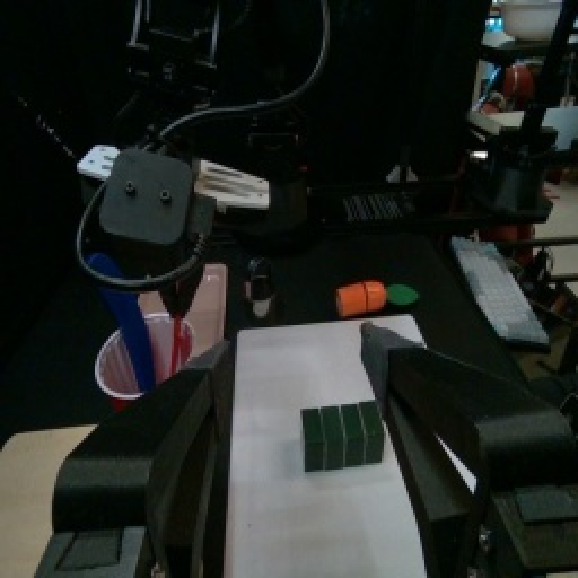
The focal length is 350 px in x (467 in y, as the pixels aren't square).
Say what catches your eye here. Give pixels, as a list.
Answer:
- white cutting board (272, 486)
- dark green sushi roll (342, 434)

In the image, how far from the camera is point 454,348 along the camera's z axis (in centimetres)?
51.0

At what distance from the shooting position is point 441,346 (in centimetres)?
51.3
